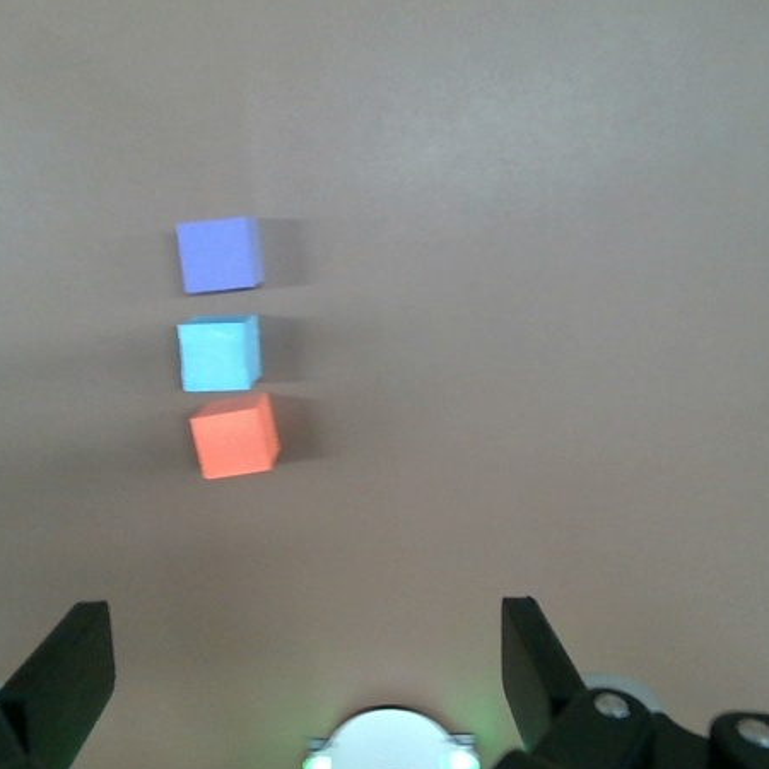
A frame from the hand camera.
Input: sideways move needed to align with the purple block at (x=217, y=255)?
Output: 0.099 m left
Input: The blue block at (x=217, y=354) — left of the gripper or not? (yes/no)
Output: Yes
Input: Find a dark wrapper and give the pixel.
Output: No dark wrapper in view
